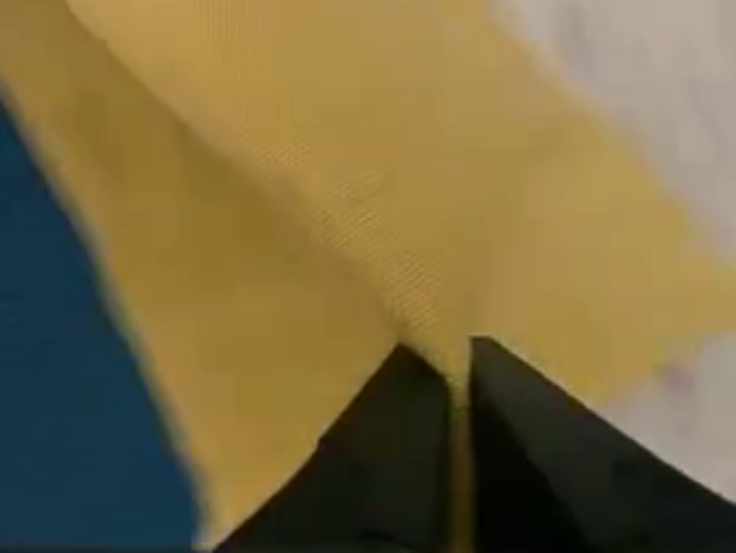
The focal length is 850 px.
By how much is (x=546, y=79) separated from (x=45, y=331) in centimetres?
14.5

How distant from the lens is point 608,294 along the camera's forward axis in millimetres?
207

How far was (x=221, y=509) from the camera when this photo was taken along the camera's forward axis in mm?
216

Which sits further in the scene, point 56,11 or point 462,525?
point 56,11

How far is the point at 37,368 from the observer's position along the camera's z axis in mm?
220

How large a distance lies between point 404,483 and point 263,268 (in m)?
0.146

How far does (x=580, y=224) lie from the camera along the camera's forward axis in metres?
0.206

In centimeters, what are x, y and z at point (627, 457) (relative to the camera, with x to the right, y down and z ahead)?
(2.2, 1.5, 7.2)

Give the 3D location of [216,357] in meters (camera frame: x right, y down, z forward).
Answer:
(-0.038, 0.020, 0.212)

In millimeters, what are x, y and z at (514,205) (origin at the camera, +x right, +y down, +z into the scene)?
(36, -17, 204)

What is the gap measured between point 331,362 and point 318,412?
0.013m

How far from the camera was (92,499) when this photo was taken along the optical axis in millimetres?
219

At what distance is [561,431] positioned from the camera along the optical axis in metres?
0.077

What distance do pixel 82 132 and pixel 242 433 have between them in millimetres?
87

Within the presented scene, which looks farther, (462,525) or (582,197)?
(582,197)

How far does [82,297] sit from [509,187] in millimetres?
113

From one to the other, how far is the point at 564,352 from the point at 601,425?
0.432 feet

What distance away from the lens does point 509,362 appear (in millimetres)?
95

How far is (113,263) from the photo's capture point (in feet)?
0.705

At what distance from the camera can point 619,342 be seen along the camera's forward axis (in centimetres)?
20.8

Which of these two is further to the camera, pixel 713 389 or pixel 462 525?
pixel 713 389
